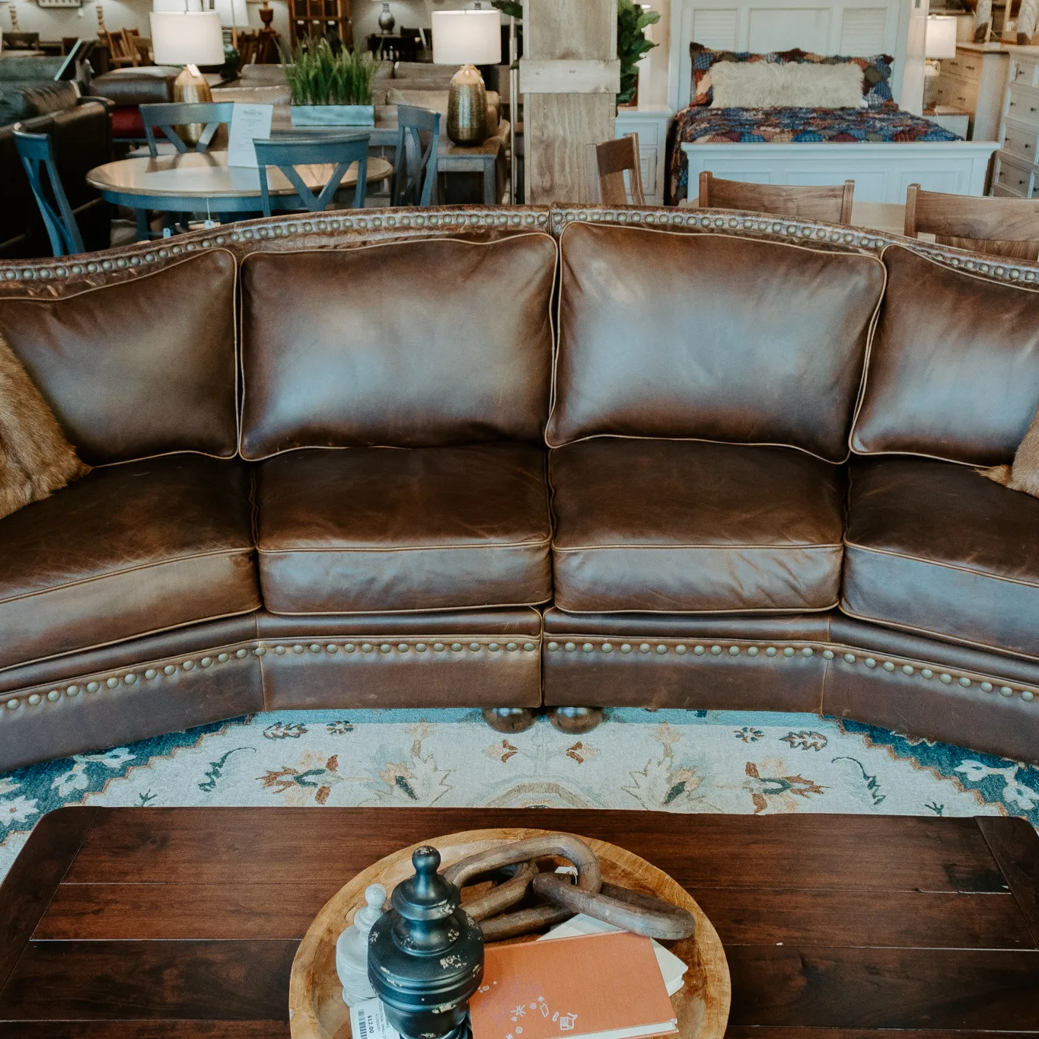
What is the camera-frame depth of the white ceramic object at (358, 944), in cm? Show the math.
Edge pixels: (367, 886), (355, 1005)
Physical size parallel to the image plane ≈ 12.4 cm
Size in pixels = √((367 - 355)² + (1005 - 886)²) = 120 px
Focal length ≈ 1120 px
Depth = focal length · physical size / size in pixels = 1120 · 12.4 / 120 = 115.7 cm
